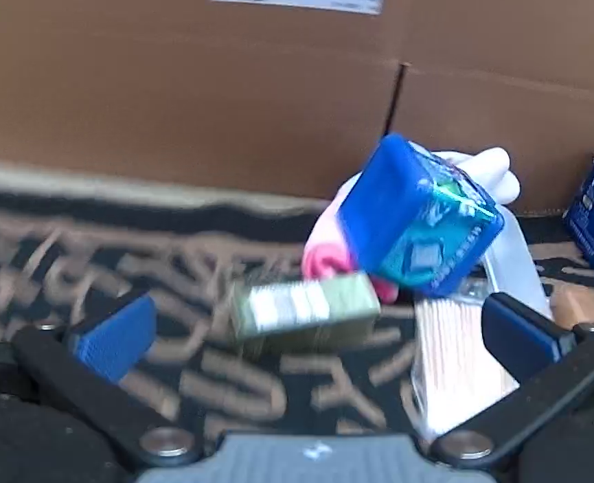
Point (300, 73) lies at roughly 25.5 centimeters from the camera.
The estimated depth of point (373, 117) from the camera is 27.5 centimeters.
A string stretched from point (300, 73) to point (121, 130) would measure 10.7 centimeters.
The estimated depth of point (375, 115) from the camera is 27.5 centimeters.
